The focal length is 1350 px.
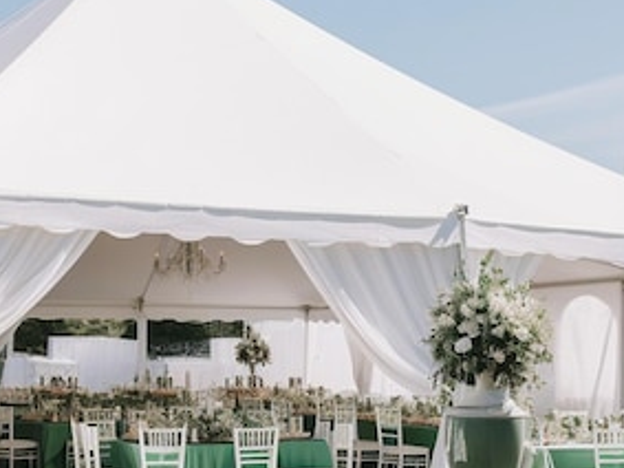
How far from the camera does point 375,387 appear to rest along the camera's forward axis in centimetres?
2048

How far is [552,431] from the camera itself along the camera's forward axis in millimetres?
11740

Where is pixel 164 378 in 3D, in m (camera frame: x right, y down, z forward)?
(-2.14, 2.10, 19.48)

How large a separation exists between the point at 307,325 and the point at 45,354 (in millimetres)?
12033

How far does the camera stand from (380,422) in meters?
14.2

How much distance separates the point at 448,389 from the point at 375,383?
10529 millimetres

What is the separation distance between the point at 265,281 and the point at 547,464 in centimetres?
806

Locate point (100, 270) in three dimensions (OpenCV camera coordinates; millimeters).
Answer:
(-2828, 487, 17910)

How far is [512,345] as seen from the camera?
30.3ft

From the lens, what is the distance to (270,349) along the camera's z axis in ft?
73.0

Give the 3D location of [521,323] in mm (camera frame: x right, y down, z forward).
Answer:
(1390, 598, 9234)

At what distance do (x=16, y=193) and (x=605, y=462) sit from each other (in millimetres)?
5540

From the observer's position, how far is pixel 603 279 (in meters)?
15.5

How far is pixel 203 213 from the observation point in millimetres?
9925

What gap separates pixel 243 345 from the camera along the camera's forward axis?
21.6m

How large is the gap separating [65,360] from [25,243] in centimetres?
1767

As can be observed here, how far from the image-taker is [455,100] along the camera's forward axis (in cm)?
1417
